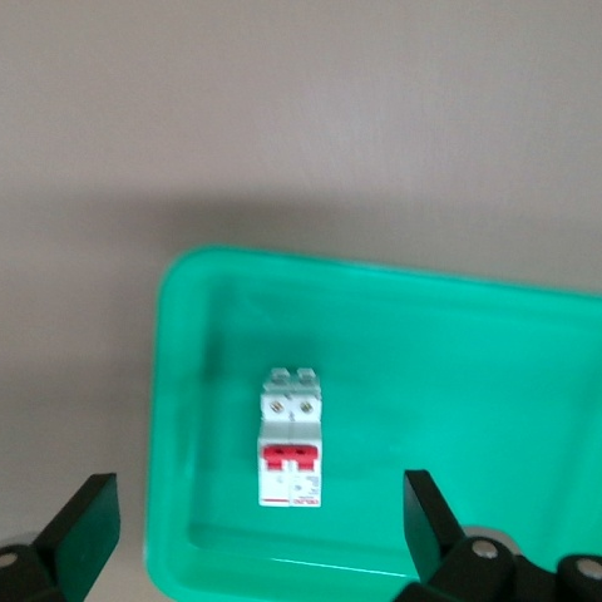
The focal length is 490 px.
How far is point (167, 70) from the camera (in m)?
0.286
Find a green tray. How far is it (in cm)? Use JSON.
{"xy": [538, 400], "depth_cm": 33.5}
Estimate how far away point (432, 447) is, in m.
0.347
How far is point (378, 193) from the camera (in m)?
0.302
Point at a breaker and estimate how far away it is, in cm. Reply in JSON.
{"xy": [291, 442], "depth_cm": 28.0}
